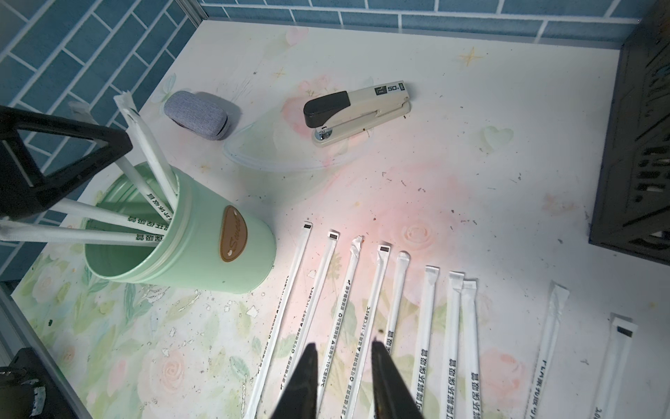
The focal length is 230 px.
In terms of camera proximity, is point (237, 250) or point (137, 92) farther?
point (137, 92)

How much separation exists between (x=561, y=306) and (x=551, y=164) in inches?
5.91

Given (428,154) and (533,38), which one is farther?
(533,38)

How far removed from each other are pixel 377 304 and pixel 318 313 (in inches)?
2.93

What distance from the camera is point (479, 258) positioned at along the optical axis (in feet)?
0.873

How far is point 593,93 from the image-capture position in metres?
0.292

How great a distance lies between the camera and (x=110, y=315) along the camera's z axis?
0.381 m

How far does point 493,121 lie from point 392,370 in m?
0.346

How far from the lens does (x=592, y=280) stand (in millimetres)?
233

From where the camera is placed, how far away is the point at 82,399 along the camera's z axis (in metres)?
0.346

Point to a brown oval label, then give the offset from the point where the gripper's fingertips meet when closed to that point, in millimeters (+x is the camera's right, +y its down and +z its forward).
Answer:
[234,234], offset (-113, -33, 160)

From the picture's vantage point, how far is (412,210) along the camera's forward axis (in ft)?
0.996

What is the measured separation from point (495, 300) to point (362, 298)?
0.466 feet

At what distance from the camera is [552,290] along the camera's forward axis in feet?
0.784

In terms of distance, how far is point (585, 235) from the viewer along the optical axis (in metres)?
0.247

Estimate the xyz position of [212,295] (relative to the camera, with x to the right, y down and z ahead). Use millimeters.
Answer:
(-183, 106, 342)

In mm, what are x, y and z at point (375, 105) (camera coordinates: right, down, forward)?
(53, -147, 332)

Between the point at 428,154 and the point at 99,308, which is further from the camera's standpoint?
the point at 99,308
